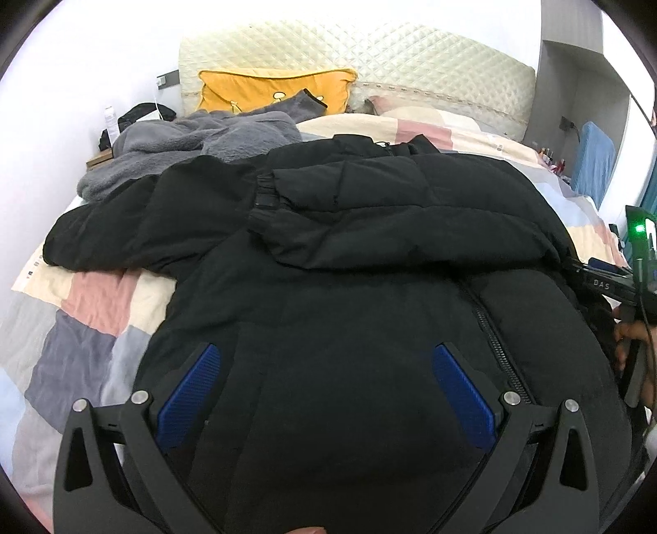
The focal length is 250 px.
- pixel (x=238, y=82) ↔ pixel (x=215, y=269) distance (centimeters): 91.1
- d(pixel (x=317, y=397), pixel (x=457, y=165)) (centimeters): 28.6
- farther from camera (pixel (x=457, y=130) vs pixel (x=317, y=397)): pixel (x=457, y=130)
